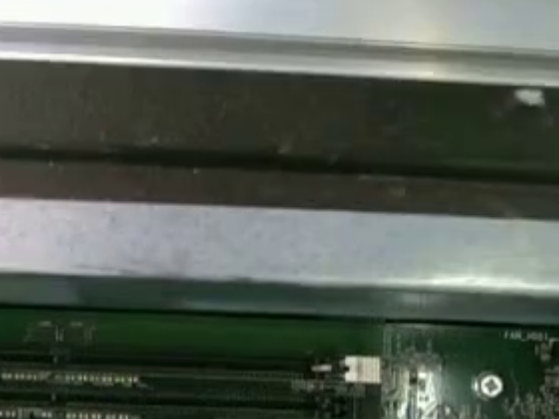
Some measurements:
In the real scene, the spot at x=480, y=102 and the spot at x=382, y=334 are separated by 15.6 cm, point to point.
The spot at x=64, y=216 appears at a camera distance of 6.7 cm.
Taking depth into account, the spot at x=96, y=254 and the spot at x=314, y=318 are 15.4 cm apart.
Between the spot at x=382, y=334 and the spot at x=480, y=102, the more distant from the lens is the spot at x=382, y=334.
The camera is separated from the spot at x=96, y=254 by 6.7 cm.
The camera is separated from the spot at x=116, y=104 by 6.8 cm.
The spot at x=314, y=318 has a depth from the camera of 21.7 cm.
